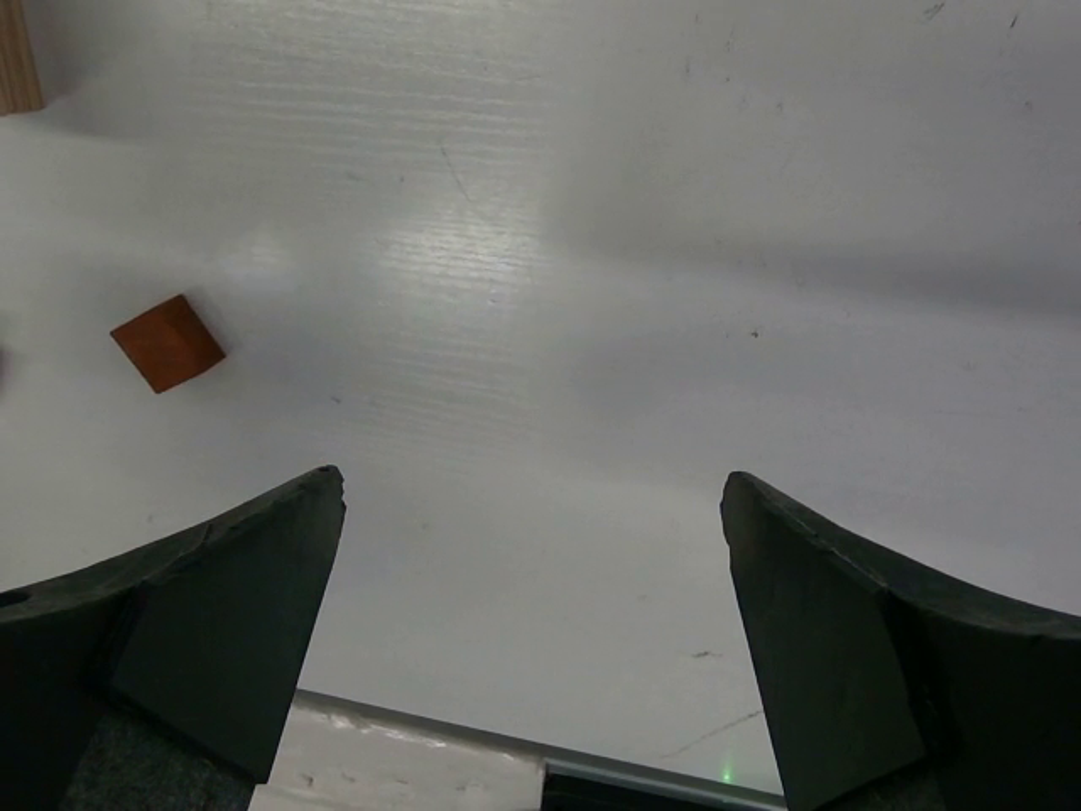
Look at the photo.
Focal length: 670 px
### Find the true width of the dark brown block at pixel [166, 342].
3.1 centimetres.

### how far away is the dark brown block at pixel [166, 342] from the camera in this shot
25.4 centimetres.

